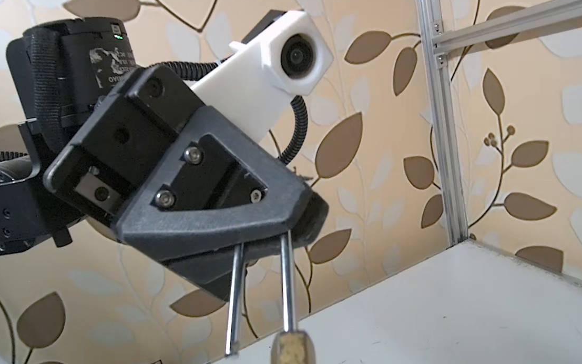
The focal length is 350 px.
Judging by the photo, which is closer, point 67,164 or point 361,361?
point 67,164

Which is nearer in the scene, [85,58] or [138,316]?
[85,58]

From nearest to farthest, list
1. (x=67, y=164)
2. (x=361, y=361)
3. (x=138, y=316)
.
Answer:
(x=67, y=164) < (x=361, y=361) < (x=138, y=316)

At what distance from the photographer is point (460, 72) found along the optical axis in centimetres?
75.2

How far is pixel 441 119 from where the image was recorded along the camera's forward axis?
80.6 cm

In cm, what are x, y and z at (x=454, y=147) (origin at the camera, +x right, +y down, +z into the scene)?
(37.7, -7.3, 81.4)

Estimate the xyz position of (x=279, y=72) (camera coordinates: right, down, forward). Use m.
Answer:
(-0.006, -0.054, 0.189)

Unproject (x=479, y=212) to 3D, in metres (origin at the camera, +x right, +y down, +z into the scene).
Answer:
(0.433, 0.067, 0.803)

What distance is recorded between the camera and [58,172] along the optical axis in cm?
14.4

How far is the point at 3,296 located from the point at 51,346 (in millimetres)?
114

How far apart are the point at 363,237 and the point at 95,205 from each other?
703mm

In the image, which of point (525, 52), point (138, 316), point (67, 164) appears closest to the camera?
point (67, 164)

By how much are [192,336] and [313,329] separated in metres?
0.248

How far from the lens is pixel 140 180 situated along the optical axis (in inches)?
6.20

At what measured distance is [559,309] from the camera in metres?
0.543

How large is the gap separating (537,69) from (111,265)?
804 mm

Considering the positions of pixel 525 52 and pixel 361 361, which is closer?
pixel 361 361

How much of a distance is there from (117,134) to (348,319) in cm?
59.9

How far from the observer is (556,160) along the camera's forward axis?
23.78 inches

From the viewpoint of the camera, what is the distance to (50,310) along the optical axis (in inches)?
24.37

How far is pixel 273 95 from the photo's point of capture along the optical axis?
7.99 inches

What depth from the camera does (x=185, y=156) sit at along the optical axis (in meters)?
0.151
